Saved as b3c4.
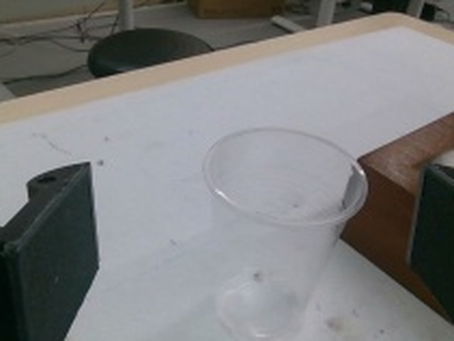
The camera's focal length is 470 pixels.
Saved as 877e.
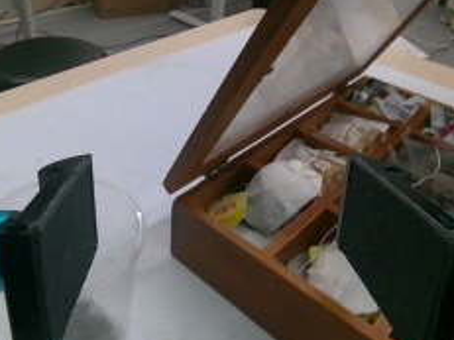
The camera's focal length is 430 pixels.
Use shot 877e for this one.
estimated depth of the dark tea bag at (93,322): 16.8 cm.
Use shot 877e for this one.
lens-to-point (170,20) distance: 258.5 cm.
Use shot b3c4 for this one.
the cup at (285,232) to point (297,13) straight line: 288.3 cm.
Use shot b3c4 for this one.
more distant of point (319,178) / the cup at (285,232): Point (319,178).
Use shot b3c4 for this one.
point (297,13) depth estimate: 286.7 cm.
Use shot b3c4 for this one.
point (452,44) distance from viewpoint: 66.6 cm.
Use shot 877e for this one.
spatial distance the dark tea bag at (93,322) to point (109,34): 239.0 cm.
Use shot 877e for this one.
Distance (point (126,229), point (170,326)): 8.4 cm.
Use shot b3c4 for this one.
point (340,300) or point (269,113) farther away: Point (269,113).
